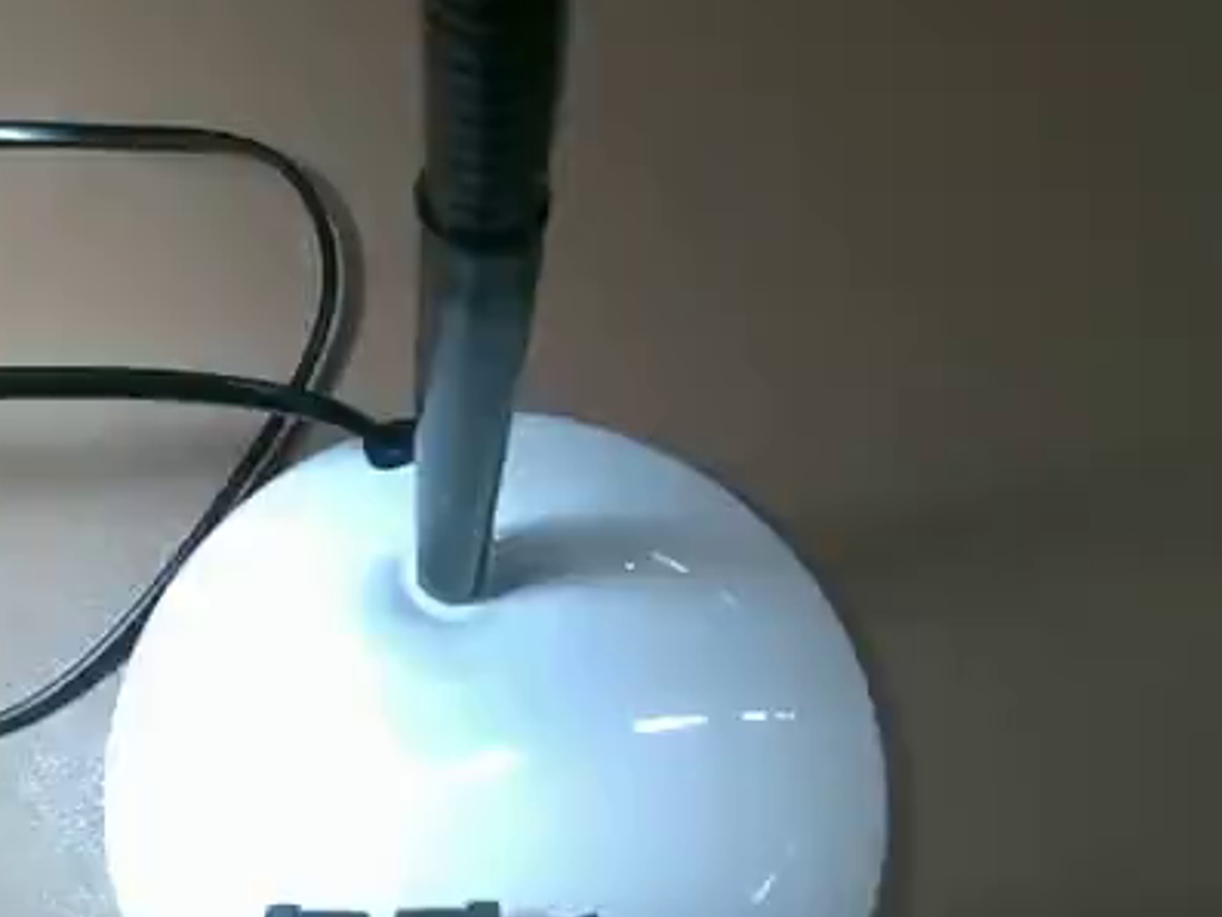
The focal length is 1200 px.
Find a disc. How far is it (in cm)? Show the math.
Position in the image: (629, 740)
Edges: (124, 682), (886, 827)
Span in pixels = √((886 − 124)² + (827 − 682)²) = 776 px
Actual span ≈ 13.9 cm
Distance from the camera = focal length × actual span ÷ span in pixels = 1200 × 13.9 ÷ 776 = 21.5 cm
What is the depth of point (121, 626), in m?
0.23
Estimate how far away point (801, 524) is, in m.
0.23
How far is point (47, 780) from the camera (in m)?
0.22
